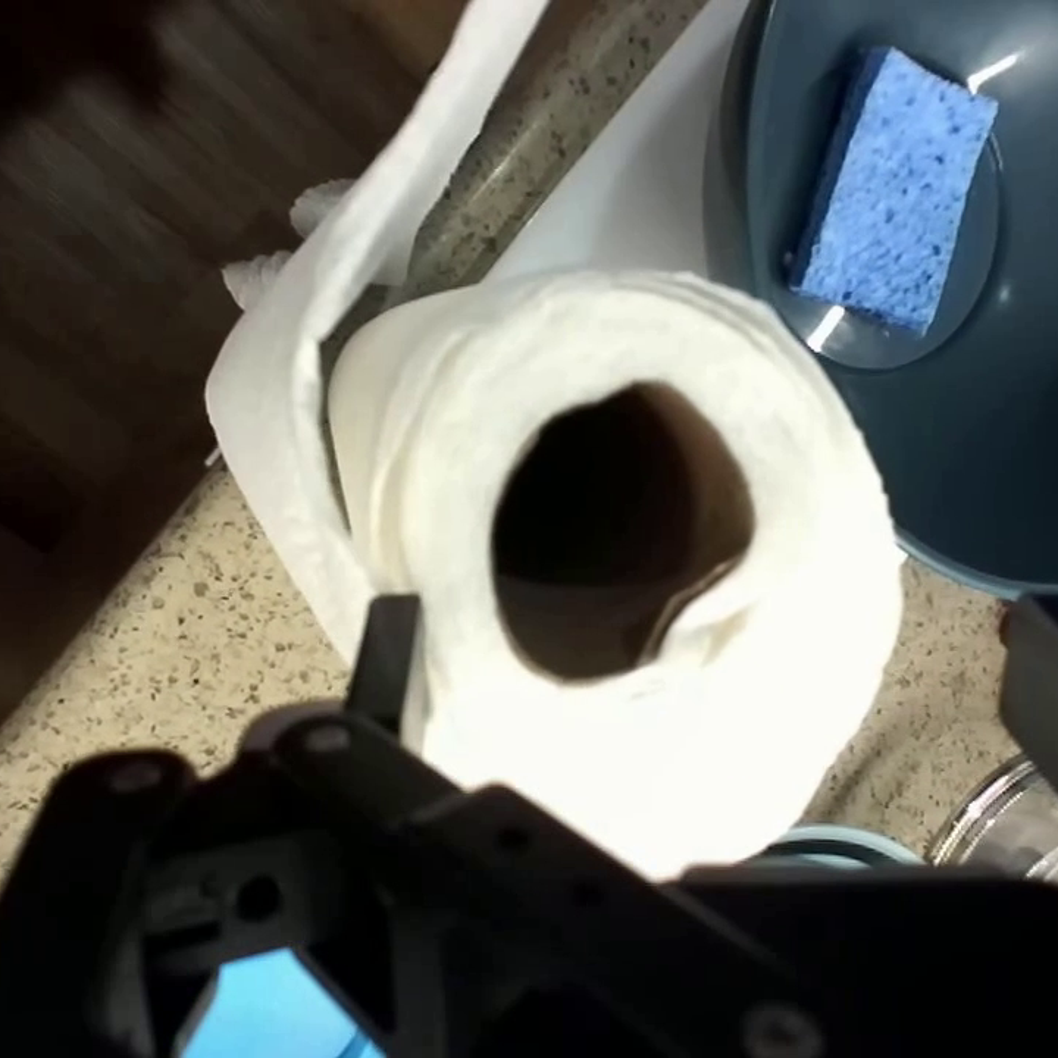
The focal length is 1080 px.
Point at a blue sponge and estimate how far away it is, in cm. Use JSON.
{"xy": [872, 259], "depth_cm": 46.2}
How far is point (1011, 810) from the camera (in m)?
0.509
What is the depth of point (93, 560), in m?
1.107
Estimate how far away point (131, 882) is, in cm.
9.2
